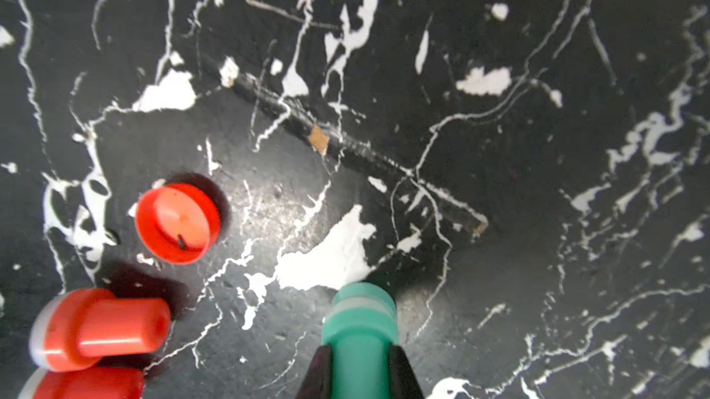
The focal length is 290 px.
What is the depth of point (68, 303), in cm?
10.0
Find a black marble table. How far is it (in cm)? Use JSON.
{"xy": [547, 64], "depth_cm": 7.8}
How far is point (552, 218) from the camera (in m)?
0.091
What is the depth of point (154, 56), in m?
0.084
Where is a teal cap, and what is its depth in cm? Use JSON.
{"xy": [360, 293], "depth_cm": 9.7}
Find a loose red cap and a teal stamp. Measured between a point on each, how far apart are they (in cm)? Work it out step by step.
Loose red cap: pixel (177, 224), depth ≈ 9.6 cm
Teal stamp: pixel (359, 350), depth ≈ 8.4 cm
Offset in the image plane ≈ 6.8 cm
Depth offset = 9.6 − 8.4 = 1.2 cm
Distance = √(offset in the image plane² + depth offset²) = √(6.8² + 1.2²) = 6.9 cm
